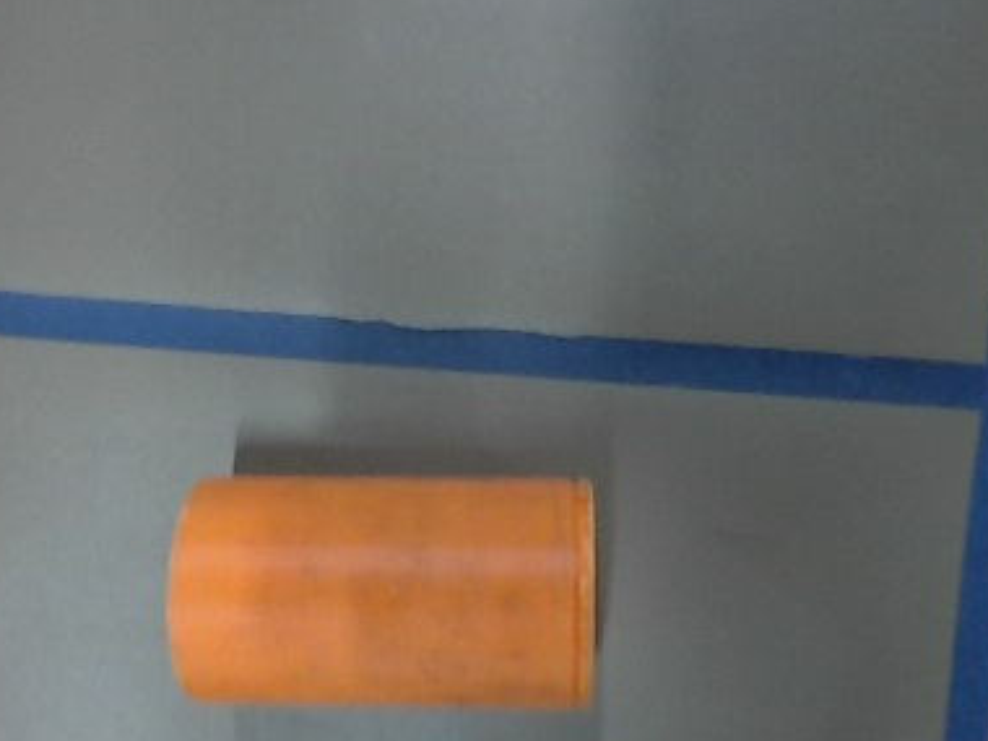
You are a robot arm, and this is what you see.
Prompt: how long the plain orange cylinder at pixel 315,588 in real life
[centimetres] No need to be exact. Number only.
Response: 8

